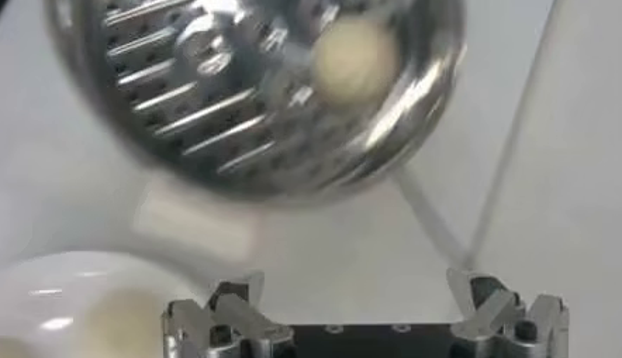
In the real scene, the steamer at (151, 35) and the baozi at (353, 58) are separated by one hundred sixty millimetres, point to point.
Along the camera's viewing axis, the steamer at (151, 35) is three hundred seventy-one millimetres out.
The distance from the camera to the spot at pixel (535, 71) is six hundred six millimetres.
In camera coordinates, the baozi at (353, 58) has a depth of three hundred sixty-eight millimetres.
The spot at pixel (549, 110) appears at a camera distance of six hundred millimetres.
